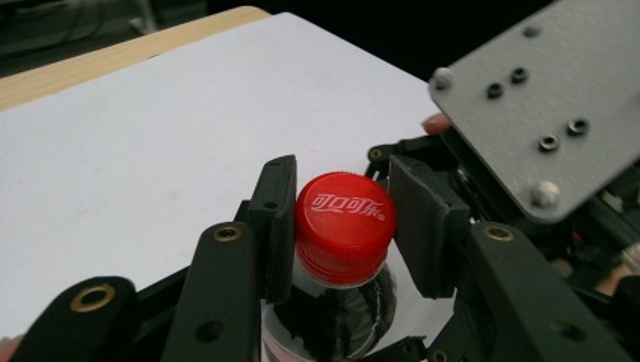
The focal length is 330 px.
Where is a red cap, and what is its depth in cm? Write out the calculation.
Location: (344, 211)
Edges: (345, 172), (345, 284)
Apparent span = 284 − 172 = 112 px
Real span ≈ 3.5 cm
Distance = focal length × real span / apparent span = 330 × 3.5 / 112 = 10.3 cm
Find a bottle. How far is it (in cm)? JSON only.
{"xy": [328, 326], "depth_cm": 13.3}
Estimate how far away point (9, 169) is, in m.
0.301
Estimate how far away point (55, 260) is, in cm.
25.6
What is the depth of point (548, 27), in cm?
9.3
